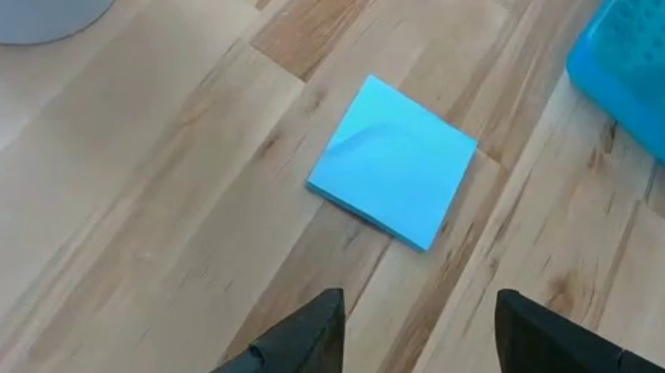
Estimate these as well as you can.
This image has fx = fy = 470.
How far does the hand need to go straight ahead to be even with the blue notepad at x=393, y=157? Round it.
17 cm
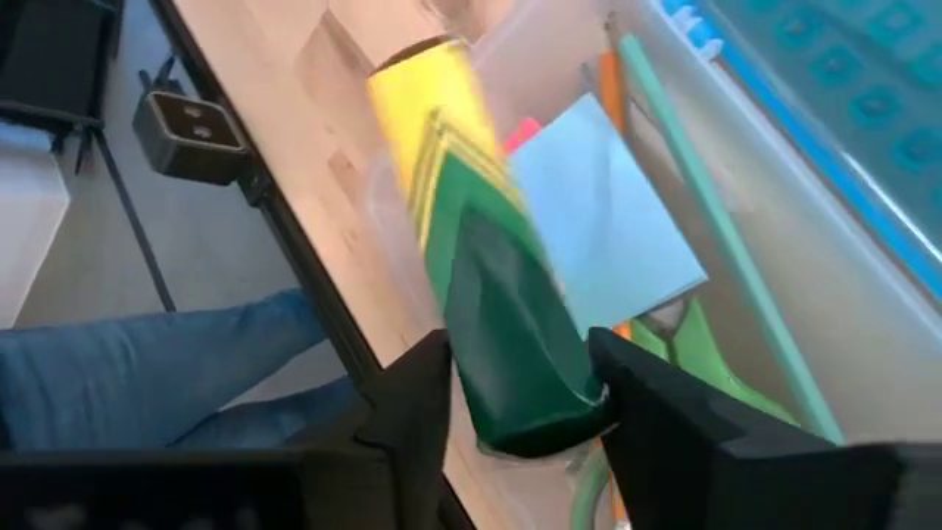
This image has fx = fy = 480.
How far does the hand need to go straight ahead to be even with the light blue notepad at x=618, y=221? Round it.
6 cm
